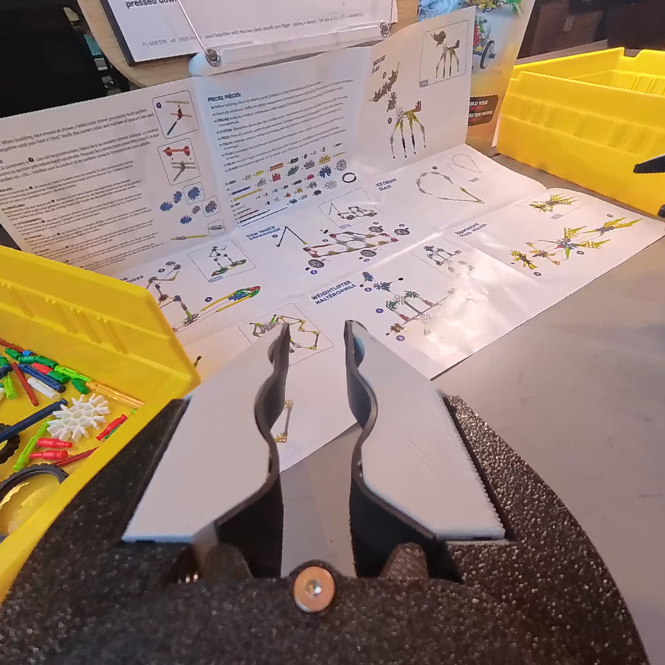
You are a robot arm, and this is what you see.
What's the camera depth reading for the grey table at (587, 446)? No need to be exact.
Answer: The depth is 210mm.
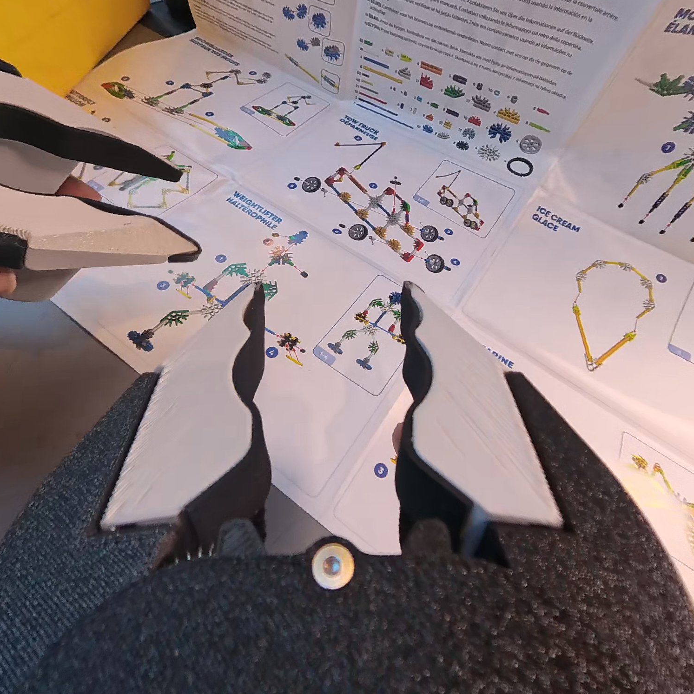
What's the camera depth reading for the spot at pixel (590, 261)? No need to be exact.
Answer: The depth is 276mm.
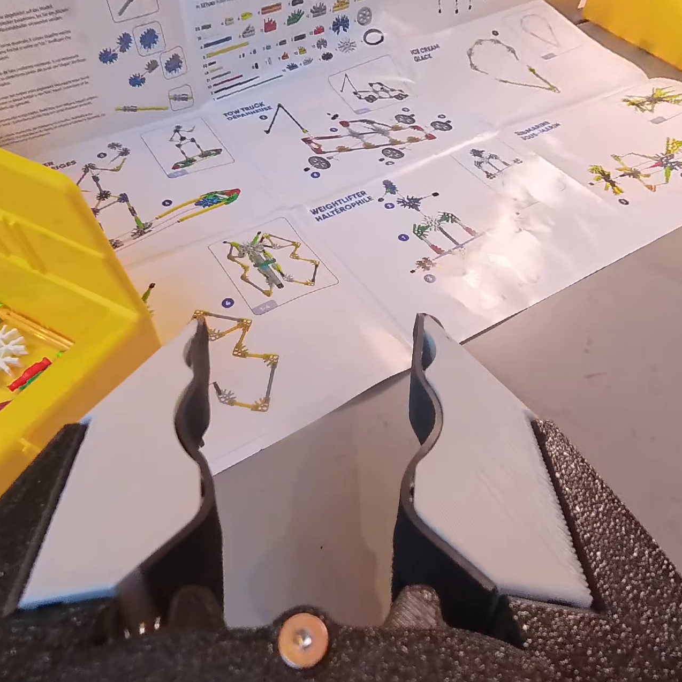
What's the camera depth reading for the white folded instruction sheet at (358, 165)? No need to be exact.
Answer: The depth is 330mm.
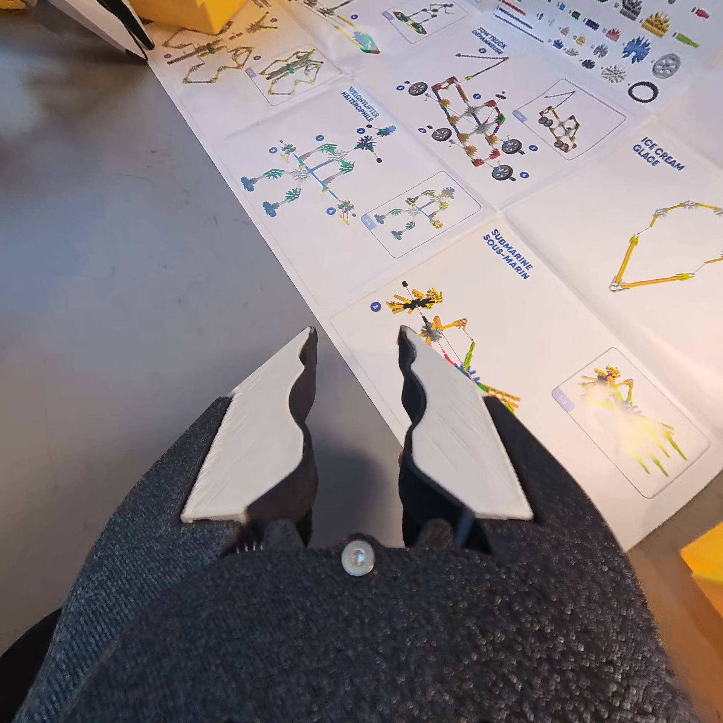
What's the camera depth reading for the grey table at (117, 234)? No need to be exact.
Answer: The depth is 218mm.
